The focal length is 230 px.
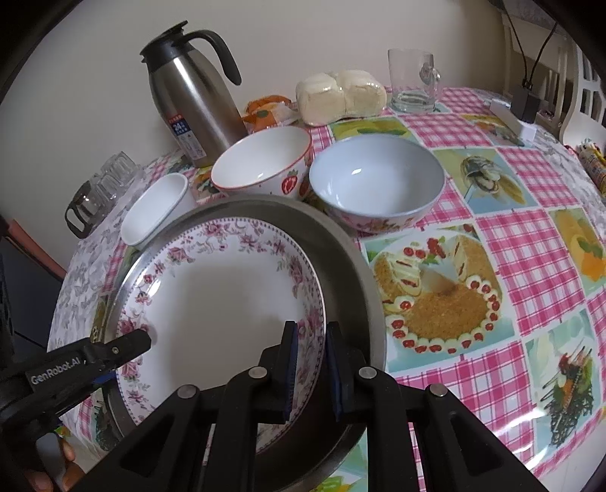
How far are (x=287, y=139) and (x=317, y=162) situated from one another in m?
0.079

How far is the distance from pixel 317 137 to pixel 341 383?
1.092 ft

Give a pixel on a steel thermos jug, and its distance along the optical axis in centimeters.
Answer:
(189, 98), 25.8 centimeters

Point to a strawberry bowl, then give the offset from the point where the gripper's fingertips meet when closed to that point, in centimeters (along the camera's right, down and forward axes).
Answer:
[261,162], offset (-5.6, -16.4, 13.2)

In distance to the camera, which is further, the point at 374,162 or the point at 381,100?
the point at 381,100

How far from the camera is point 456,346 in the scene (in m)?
0.140

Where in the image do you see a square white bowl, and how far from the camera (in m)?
(155, 211), 0.276 m

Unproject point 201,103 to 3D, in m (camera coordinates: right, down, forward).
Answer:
(-0.167, -0.259, 0.273)

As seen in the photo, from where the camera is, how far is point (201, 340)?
0.166 meters

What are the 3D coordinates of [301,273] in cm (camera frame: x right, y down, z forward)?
(-0.3, 0.4, 14.4)

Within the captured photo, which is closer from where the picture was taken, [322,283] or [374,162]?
[322,283]

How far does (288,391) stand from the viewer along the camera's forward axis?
0.076 metres

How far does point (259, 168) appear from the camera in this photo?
0.865ft

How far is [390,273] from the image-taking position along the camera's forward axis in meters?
0.183

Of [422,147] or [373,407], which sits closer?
[373,407]

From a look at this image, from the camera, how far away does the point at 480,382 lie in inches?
4.69

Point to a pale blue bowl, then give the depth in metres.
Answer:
[374,181], 0.211 metres

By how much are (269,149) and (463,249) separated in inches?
9.40

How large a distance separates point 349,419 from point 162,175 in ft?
1.810

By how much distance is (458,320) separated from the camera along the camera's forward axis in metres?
0.148

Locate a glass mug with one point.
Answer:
[412,79]

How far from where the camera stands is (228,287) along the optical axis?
177 millimetres

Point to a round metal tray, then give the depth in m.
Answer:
(352,265), 0.130 m
